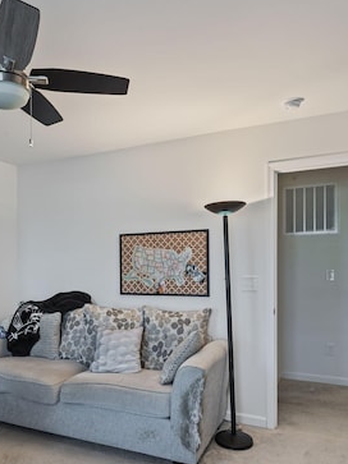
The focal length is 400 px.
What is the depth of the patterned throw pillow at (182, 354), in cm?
281.4
